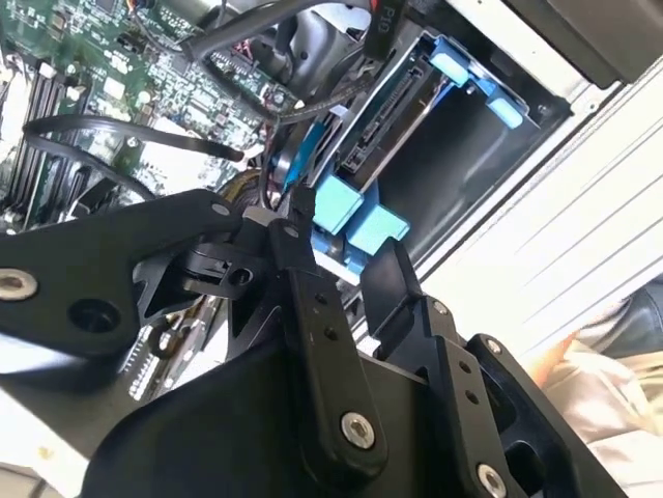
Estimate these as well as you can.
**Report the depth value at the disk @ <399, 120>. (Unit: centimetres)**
about 18.5 centimetres

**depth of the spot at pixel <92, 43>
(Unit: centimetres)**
about 29.2 centimetres

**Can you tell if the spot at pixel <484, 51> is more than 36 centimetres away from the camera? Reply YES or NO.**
NO

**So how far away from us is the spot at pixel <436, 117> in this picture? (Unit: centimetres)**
about 29.9 centimetres

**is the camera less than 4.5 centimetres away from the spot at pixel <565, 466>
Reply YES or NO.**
NO

